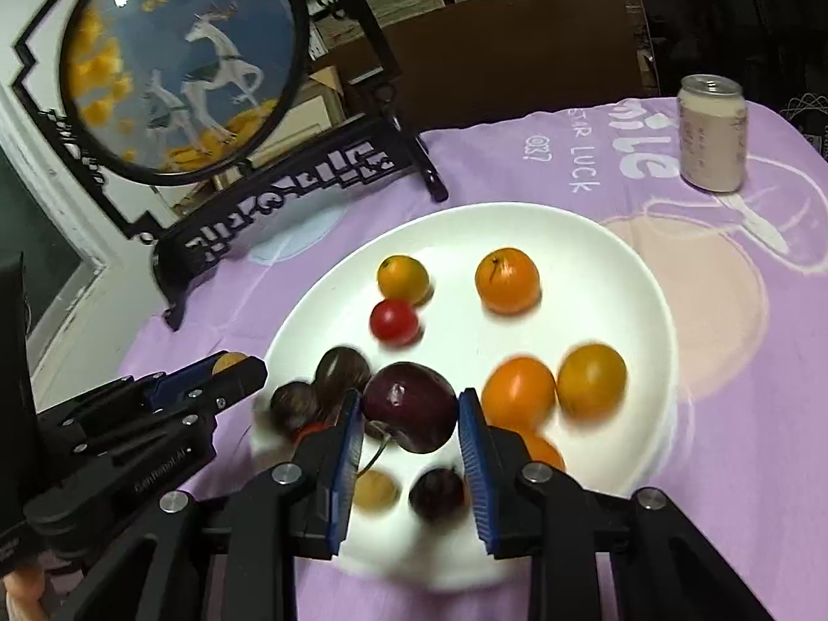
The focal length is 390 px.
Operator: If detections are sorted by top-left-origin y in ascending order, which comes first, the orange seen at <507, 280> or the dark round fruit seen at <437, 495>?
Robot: the orange
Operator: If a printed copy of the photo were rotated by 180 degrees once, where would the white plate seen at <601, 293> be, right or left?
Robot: left
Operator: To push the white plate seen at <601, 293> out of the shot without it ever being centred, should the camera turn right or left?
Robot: left
